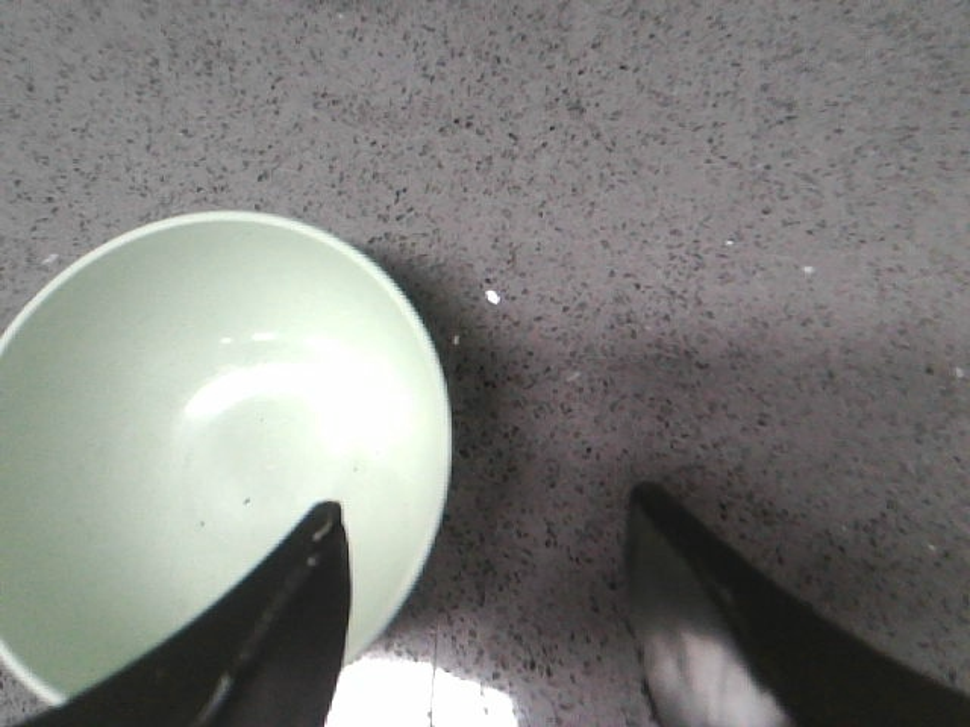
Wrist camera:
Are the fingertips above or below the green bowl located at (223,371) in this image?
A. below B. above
A. below

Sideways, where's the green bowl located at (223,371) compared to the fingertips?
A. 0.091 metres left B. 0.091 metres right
A. 0.091 metres left

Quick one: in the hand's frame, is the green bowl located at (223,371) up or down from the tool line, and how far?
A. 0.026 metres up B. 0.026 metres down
B. 0.026 metres down

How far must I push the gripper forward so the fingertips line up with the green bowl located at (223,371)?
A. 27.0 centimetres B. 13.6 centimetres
B. 13.6 centimetres

